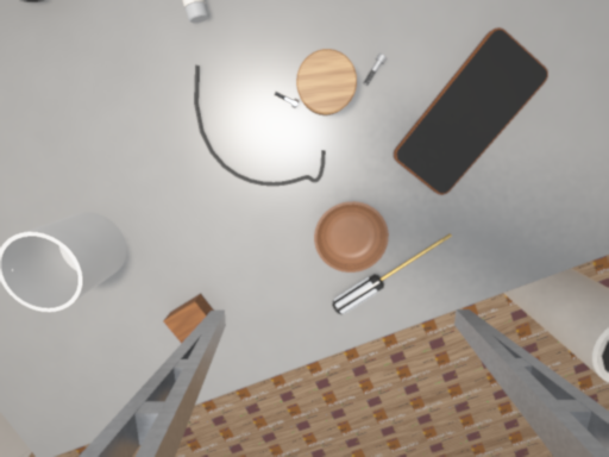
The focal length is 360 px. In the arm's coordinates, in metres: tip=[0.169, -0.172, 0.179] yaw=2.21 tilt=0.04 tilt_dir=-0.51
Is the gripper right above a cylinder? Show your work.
Cylinder: at (326, 81)
Going straight down, the gripper lands at: (323, 187)
Offset right in the picture ~ 0.001 m
Offset up in the picture ~ 0.097 m
Picture right, in the arm's axes = (cos(yaw), sin(yaw)) = (cos(2.21), sin(2.21)) = (-0.597, 0.803)
Picture up, in the arm's axes = (-sin(yaw), cos(yaw)) = (-0.803, -0.597)
Move = offset right * picture right + offset up * picture up = 0.001 * (-0.597, 0.803) + 0.097 * (-0.803, -0.597) = (-0.078, -0.057) m
Target = tip + move = (0.169, -0.172) + (-0.078, -0.057) = (0.091, -0.229) m
Length of the move = sqrt((-0.078)**2 + (-0.057)**2) = 0.097 m
Lined up (within 0.02 m)? 0.097 >= 0.02, so no
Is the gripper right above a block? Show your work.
Block: at (187, 317)
Going straight down, the gripper lands at: (323, 187)
Offset right in the picture ~ -0.146 m
Offset up in the picture ~ -0.138 m
Picture right, in the arm's axes = (cos(yaw), sin(yaw)) = (cos(2.21), sin(2.21)) = (-0.597, 0.803)
Picture up, in the arm's axes = (-sin(yaw), cos(yaw)) = (-0.803, -0.597)
Move = offset right * picture right + offset up * picture up = -0.146 * (-0.597, 0.803) + (-0.138) * (-0.803, -0.597) = (0.198, -0.035) m
Target = tip + move = (0.169, -0.172) + (0.198, -0.035) = (0.367, -0.207) m
Length of the move = sqrt(0.198**2 + (-0.035)**2) = 0.201 m
Lined up (within 0.02 m)? 0.201 >= 0.02, so no
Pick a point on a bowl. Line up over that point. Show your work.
Bowl: at (351, 237)
Going straight down, the gripper lands at: (323, 187)
Offset right in the picture ~ 0.030 m
Offset up in the picture ~ -0.051 m
Picture right, in the arm's axes = (cos(yaw), sin(yaw)) = (cos(2.21), sin(2.21)) = (-0.597, 0.803)
Picture up, in the arm's axes = (-sin(yaw), cos(yaw)) = (-0.803, -0.597)
Move = offset right * picture right + offset up * picture up = 0.030 * (-0.597, 0.803) + (-0.051) * (-0.803, -0.597) = (0.023, 0.055) m
Target = tip + move = (0.169, -0.172) + (0.023, 0.055) = (0.192, -0.117) m
Length of the move = sqrt(0.023**2 + 0.055**2) = 0.060 m
Lined up before moving (within 0.02 m)? 0.060 >= 0.02, so no
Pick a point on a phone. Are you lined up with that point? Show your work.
Phone: at (471, 111)
Going straight down, the gripper lands at: (323, 187)
Offset right in the picture ~ 0.138 m
Offset up in the picture ~ 0.074 m
Picture right, in the arm's axes = (cos(yaw), sin(yaw)) = (cos(2.21), sin(2.21)) = (-0.597, 0.803)
Picture up, in the arm's axes = (-sin(yaw), cos(yaw)) = (-0.803, -0.597)
Move = offset right * picture right + offset up * picture up = 0.138 * (-0.597, 0.803) + 0.074 * (-0.803, -0.597) = (-0.142, 0.067) m
Target = tip + move = (0.169, -0.172) + (-0.142, 0.067) = (0.027, -0.105) m
Length of the move = sqrt((-0.142)**2 + 0.067**2) = 0.157 m
Lined up (within 0.02 m)? 0.157 >= 0.02, so no
